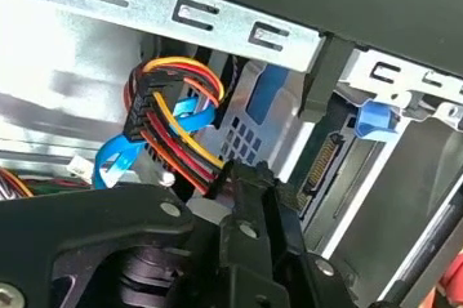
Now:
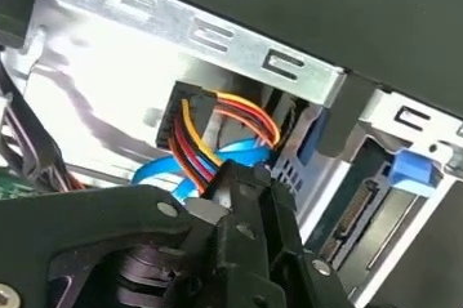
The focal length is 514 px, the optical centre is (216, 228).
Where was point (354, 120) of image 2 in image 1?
[334, 83]
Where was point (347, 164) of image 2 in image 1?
[313, 122]
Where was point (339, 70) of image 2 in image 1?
[320, 34]
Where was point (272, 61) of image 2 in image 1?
[258, 34]
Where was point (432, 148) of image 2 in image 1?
[394, 96]
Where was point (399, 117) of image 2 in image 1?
[373, 74]
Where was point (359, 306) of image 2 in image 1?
[328, 252]
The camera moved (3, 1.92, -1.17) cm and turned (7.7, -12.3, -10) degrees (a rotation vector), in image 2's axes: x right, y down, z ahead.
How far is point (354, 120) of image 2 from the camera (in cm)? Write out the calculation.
Same point in image 1: (334, 83)
Lens distortion: small
Corrected for the turn = (334, 83) rotated by (-7.7, 12.3, 10) degrees = (472, 180)
Shift in x = 472 - 354 = 118 px
Pixels from centre = 472 - 216 = 256 px
Depth = (focal length × move right - pixels from centre × move ahead) / shift = (514 × 3 - 256 × (-1.17)) / 118 = (1542 - (-299.52)) / 118 = 1841.52 / 118 = 15.6 cm
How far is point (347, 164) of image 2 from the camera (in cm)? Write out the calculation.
Same point in image 1: (313, 122)
Lens distortion: small
Corrected for the turn = (313, 122) rotated by (-7.7, 12.3, 10) degrees = (443, 217)
Shift in x = 443 - 347 = 96 px
Pixels from centre = 443 - 216 = 227 px
Depth = (focal length × move right - pixels from centre × move ahead) / shift = (514 × 3 - 227 × (-1.17)) / 96 = (1542 - (-265.59)) / 96 = 1807.59 / 96 = 18.8 cm
